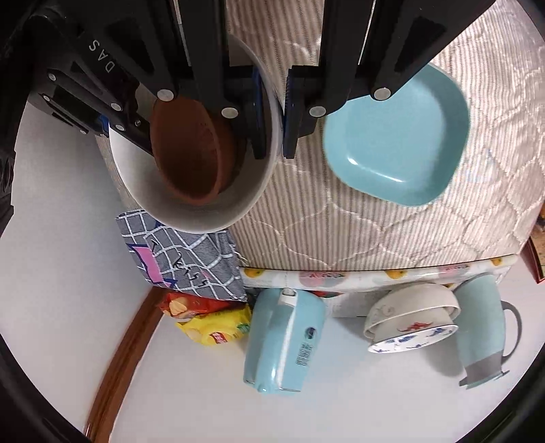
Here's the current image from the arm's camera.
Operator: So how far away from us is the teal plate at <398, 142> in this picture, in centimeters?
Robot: roughly 18.0 centimetres
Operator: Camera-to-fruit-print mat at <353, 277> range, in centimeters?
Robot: roughly 30.6 centimetres
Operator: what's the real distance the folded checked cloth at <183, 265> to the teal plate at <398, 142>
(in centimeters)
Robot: roughly 38.3 centimetres
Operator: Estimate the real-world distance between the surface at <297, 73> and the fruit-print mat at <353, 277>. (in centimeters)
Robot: roughly 31.3 centimetres
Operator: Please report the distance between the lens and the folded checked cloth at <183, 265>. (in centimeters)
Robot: roughly 35.0 centimetres
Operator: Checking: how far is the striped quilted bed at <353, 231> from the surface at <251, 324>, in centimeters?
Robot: roughly 26.3 centimetres
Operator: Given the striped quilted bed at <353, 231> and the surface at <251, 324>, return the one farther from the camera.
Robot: the surface at <251, 324>
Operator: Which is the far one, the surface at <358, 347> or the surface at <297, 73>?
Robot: the surface at <358, 347>
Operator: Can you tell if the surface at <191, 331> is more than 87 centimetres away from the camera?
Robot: no
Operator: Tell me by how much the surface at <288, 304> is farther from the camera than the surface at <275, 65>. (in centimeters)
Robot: roughly 14.6 centimetres
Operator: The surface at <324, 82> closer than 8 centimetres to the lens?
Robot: yes
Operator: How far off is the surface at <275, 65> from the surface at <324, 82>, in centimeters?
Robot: roughly 15.4 centimetres
